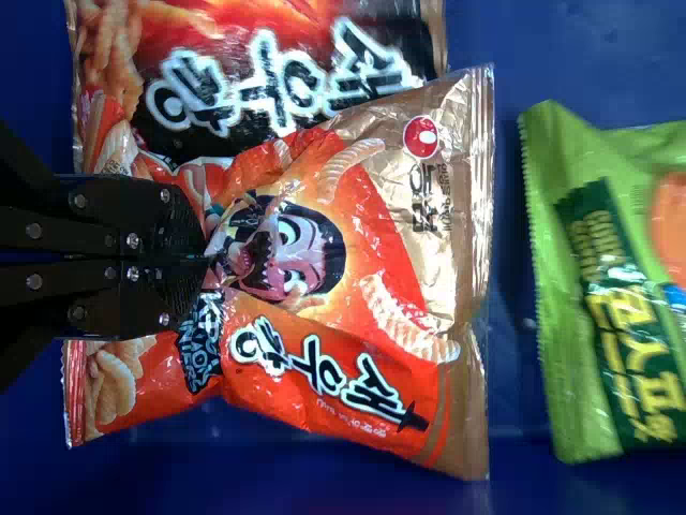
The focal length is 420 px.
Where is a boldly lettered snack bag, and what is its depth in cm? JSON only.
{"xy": [606, 192], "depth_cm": 17.8}
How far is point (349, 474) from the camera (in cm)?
20.1
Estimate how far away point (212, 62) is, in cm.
19.5
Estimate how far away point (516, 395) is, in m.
0.223
